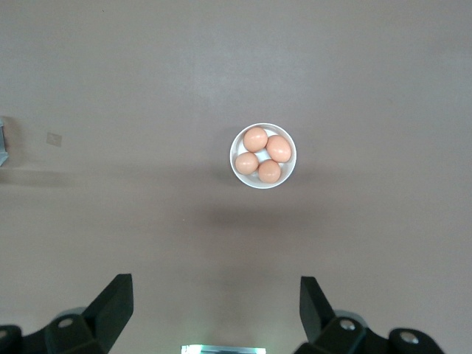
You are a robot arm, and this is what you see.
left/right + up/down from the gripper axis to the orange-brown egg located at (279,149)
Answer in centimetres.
The gripper should go 8.9 cm to the right and 7.0 cm up.
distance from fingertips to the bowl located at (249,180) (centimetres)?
The bowl located at (249,180) is 38.1 cm away.
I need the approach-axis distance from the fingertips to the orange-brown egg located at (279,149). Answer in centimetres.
Around 36.5 cm forward.
